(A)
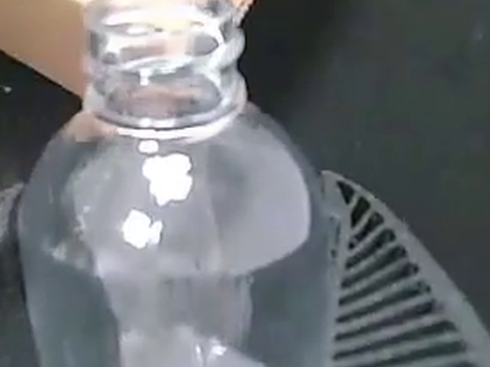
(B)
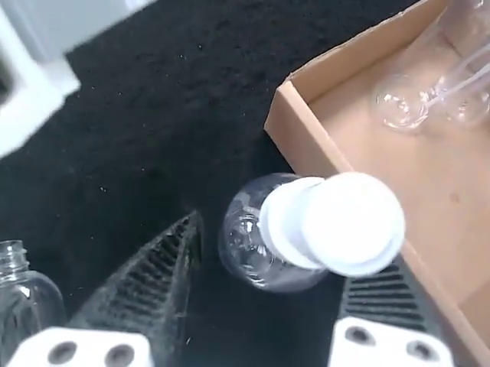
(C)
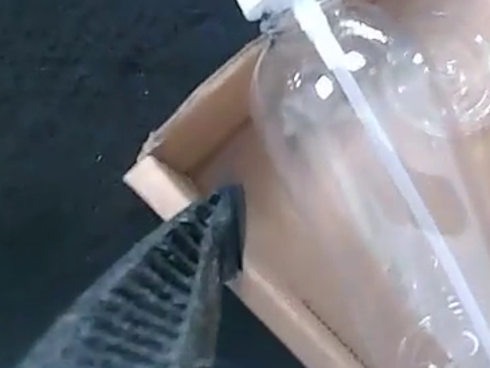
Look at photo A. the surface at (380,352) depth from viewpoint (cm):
9.8
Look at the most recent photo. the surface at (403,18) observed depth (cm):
18.0
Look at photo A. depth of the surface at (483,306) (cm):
22.9
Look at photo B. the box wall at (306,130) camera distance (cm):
16.0
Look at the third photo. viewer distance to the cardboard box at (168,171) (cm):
14.6
